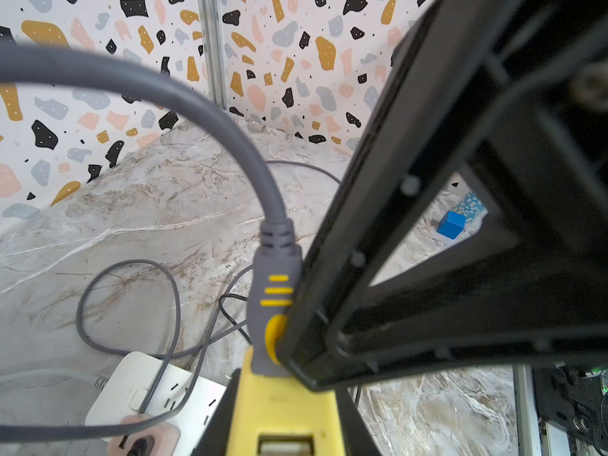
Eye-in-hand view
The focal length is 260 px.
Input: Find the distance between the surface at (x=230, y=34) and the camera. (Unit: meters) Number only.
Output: 0.600
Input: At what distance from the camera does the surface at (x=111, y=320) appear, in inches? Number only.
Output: 11.7
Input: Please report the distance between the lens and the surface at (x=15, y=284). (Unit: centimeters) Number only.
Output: 30.4
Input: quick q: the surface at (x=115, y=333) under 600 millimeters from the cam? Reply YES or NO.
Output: YES
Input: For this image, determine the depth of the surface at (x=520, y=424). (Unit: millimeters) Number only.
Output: 309
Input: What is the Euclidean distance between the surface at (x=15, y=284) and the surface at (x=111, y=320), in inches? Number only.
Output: 5.8
